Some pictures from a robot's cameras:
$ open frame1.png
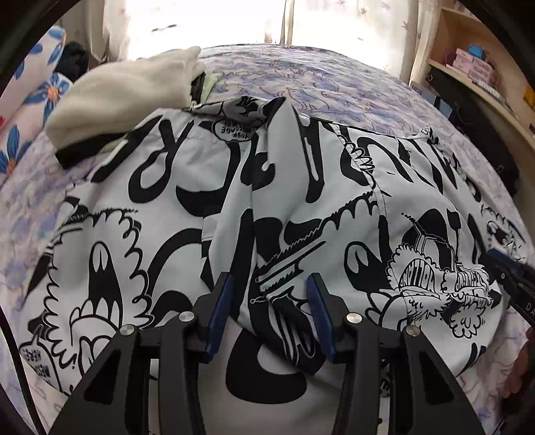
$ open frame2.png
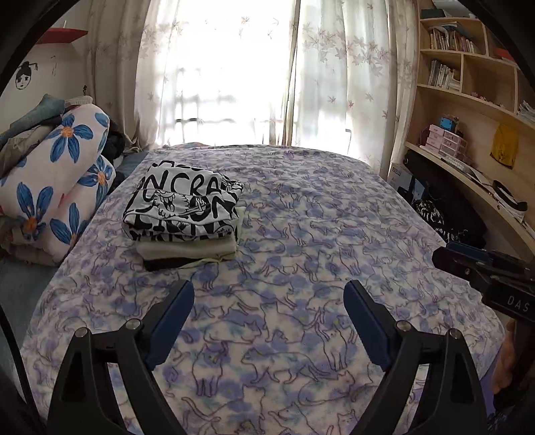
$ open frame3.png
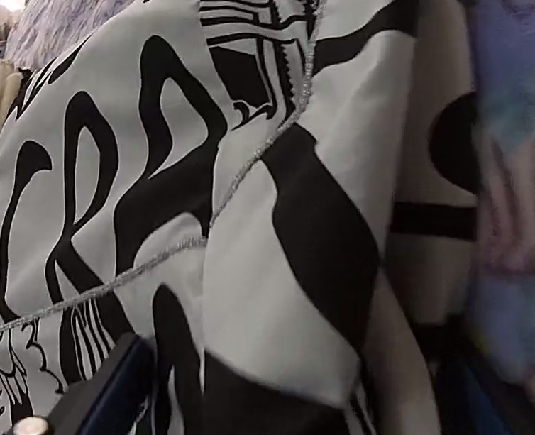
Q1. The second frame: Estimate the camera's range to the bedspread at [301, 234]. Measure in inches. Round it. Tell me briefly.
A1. Around 23 in.

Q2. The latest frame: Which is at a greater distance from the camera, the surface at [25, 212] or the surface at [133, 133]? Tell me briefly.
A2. The farther one is the surface at [25, 212].

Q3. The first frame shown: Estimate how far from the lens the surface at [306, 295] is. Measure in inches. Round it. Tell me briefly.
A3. 4 in from the camera.

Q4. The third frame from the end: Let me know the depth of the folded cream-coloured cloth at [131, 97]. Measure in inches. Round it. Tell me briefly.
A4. 8 in or so.

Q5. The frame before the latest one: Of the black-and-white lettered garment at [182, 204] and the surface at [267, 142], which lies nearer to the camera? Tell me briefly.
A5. The black-and-white lettered garment at [182, 204].

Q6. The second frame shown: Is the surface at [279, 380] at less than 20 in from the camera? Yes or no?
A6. Yes

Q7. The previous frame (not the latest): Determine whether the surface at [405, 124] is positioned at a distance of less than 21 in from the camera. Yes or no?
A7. No

